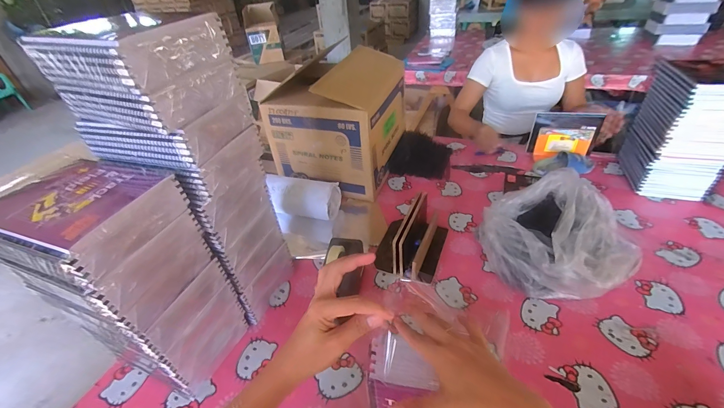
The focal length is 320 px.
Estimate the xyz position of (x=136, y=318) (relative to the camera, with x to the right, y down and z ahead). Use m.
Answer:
(-0.305, 0.154, 0.428)

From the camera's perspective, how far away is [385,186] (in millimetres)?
1071

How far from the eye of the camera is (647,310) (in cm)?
64.9

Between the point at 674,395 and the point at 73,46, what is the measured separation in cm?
100.9

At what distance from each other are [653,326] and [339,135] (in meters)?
0.815

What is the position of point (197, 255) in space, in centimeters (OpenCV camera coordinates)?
(-26.4, 8.3, 50.8)

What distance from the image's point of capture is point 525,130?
54.25 inches

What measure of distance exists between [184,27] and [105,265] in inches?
12.16

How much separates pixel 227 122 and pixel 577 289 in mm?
701

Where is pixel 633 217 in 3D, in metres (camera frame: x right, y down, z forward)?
(0.733, 0.036, 0.856)

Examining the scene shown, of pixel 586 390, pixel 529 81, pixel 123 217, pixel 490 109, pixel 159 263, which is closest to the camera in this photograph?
pixel 123 217

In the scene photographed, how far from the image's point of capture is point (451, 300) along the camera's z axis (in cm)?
70.2

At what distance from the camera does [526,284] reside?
66.9 centimetres

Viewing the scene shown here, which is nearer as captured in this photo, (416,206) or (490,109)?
(416,206)

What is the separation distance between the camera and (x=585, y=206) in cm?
63.8

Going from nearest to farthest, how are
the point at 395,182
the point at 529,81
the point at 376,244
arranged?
the point at 376,244, the point at 395,182, the point at 529,81

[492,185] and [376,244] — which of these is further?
[492,185]

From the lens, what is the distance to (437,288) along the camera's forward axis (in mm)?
727

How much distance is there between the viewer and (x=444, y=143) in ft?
4.148

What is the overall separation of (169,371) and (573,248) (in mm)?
729

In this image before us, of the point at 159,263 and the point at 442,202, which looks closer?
the point at 159,263

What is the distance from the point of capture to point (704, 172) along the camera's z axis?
0.849 m

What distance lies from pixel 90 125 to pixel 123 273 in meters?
0.238
